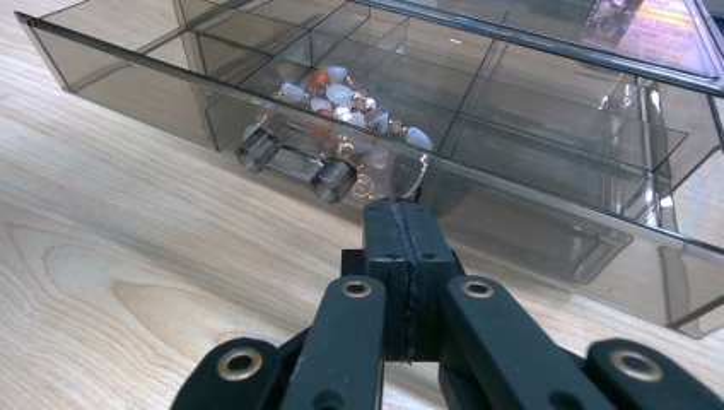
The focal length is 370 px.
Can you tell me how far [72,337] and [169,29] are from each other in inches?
5.78

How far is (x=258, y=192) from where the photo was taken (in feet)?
0.695

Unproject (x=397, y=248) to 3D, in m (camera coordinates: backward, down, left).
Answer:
(-0.081, 0.010, -0.008)

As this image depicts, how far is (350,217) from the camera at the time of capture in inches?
8.02

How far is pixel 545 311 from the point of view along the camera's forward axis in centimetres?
17.4

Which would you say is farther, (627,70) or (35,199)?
(35,199)

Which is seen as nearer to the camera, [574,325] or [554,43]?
[554,43]

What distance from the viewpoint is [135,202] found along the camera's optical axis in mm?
201

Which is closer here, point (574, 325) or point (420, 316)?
point (420, 316)

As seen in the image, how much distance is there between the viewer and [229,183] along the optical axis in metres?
0.215

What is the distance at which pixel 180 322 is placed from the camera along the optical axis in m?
0.159

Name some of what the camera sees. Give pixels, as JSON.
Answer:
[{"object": "clear bar handle", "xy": [294, 163]}]

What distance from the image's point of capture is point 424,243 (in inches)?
3.23

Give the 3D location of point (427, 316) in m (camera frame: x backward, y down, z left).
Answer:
(-0.078, 0.024, -0.014)

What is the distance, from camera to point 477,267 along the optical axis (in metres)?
0.187

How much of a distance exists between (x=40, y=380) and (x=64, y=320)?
0.078ft

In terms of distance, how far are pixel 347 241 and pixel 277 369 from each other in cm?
13.8
